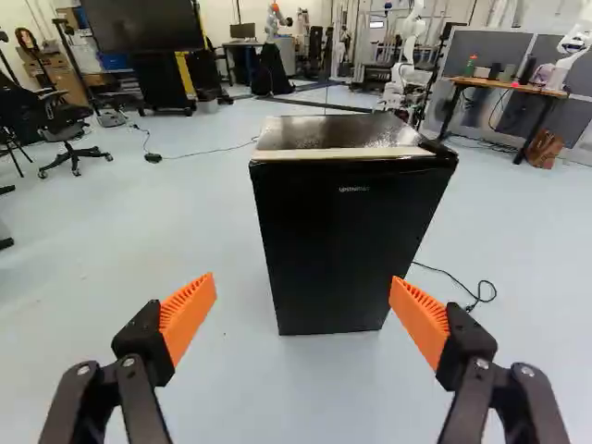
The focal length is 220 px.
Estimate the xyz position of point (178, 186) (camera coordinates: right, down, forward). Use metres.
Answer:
(-1.174, -0.418, 2.064)

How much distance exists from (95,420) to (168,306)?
5.7cm

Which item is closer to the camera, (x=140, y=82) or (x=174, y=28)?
(x=174, y=28)

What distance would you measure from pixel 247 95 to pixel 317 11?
3976 millimetres

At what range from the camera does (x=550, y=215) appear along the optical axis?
5.615ft

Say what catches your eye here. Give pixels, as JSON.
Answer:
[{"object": "black power cord", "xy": [457, 282]}, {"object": "office chair", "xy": [68, 136]}]

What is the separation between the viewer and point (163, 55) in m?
3.430

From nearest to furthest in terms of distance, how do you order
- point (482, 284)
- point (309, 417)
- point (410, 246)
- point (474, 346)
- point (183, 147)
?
point (474, 346) → point (410, 246) → point (309, 417) → point (482, 284) → point (183, 147)

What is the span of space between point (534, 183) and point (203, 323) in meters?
3.053

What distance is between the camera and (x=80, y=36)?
11.178ft

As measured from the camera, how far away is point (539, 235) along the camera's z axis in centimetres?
152.8

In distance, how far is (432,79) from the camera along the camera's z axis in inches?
119.49

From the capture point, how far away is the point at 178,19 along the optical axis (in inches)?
117.18

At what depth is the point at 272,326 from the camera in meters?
1.023

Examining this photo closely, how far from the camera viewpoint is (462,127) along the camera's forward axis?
3063 mm

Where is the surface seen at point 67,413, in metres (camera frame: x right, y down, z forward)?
(-0.090, 0.069, 0.079)

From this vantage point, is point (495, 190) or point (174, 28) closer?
point (495, 190)

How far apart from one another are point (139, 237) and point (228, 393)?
1.233m
